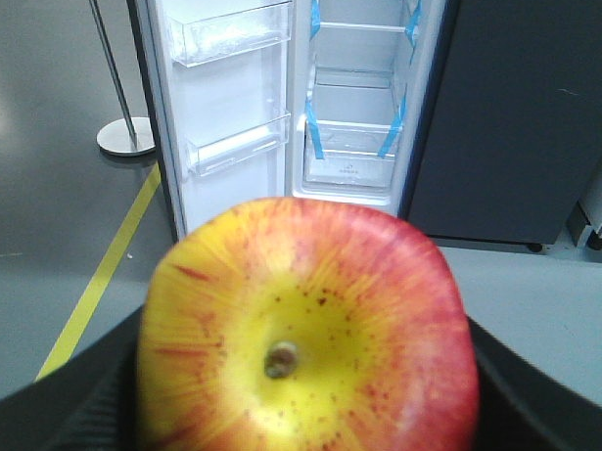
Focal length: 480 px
In this image, is the spot at (x=63, y=152) over 4 meters away from the camera?
Nope.
Please compute the straight-line distance between the spot at (x=63, y=152) and the spot at (x=360, y=308).
2.13 meters.
Find the distance between the spot at (x=549, y=310) and the camera.
1.41 meters.
Tell me how far it is between the spot at (x=92, y=350) and the spot at (x=549, y=310).
1.54 meters.
How far away from the viewer does the spot at (x=92, y=350) sit?
0.09 meters.
Identify the one closer to the camera: the spot at (x=77, y=171) or the spot at (x=130, y=272).
The spot at (x=130, y=272).
